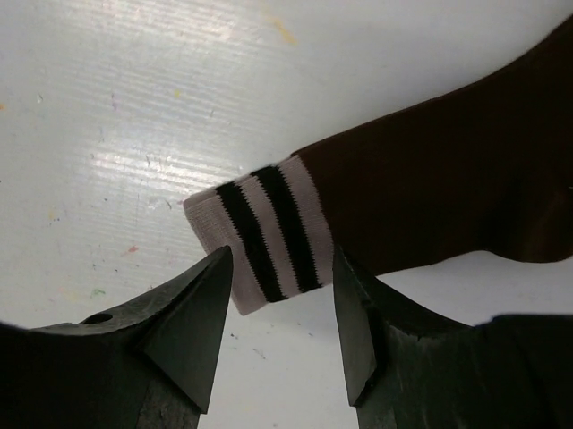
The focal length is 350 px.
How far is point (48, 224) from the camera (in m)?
0.192
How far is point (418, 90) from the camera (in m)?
0.155
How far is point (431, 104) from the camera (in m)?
0.152
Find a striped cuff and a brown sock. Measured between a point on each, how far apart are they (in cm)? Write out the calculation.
Striped cuff: at (265, 214), depth ~ 17.4 cm
Brown sock: at (464, 172), depth ~ 15.9 cm
Offset in the image plane ~ 9.3 cm
Depth offset = 17.4 - 15.9 = 1.5 cm
Straight-line distance = sqrt(offset in the image plane**2 + depth offset**2) = sqrt(9.3**2 + 1.5**2) = 9.4 cm
